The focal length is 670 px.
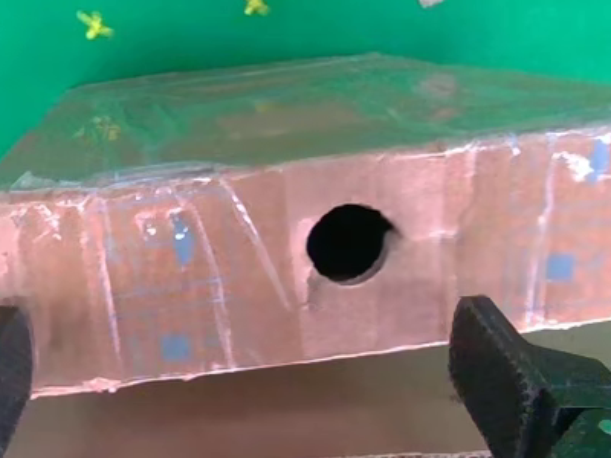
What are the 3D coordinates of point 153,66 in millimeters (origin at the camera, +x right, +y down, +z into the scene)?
(-83, -88, 361)

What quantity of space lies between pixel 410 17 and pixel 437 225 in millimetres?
251

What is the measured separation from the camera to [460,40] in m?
0.384

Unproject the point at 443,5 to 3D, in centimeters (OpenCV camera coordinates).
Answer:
(7.1, -11.7, 37.7)

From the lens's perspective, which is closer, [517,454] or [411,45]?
[517,454]

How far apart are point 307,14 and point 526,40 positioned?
0.394 feet

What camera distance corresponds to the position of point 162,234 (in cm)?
14.0

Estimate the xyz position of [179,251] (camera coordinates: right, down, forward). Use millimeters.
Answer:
(-27, 5, 141)

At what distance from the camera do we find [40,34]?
34.6cm

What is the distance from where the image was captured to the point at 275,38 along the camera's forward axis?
369mm

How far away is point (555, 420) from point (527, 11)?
1.042ft

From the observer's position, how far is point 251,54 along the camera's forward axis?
0.369m

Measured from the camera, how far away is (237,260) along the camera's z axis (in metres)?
0.144

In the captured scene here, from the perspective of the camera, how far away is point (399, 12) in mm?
375

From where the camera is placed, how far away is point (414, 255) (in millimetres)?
153

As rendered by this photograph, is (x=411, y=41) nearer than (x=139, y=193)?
No

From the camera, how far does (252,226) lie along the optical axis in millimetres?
144

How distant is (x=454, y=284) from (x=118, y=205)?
0.254ft

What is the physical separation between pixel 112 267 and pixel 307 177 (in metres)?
0.046

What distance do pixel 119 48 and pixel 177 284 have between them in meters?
0.250

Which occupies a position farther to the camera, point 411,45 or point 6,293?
point 411,45
